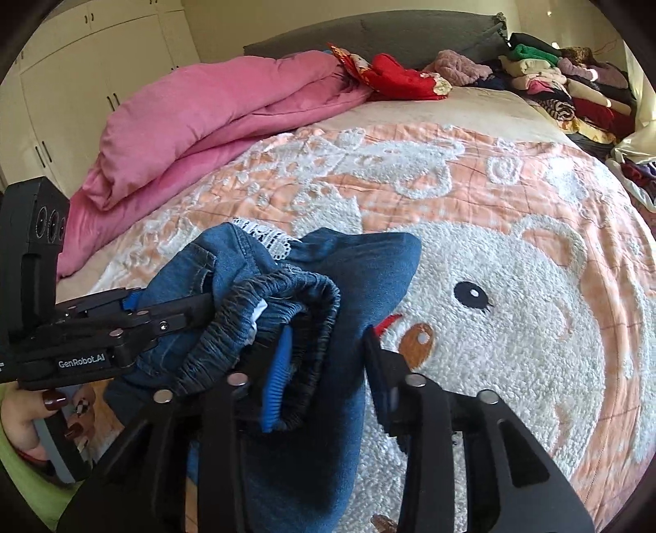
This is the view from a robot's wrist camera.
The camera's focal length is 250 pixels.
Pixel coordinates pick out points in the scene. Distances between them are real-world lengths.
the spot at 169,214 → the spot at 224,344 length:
40 centimetres.
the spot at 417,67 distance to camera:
120 centimetres.
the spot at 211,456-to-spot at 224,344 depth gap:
7 centimetres.
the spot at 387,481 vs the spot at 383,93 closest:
The spot at 387,481.
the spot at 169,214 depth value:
40 centimetres.
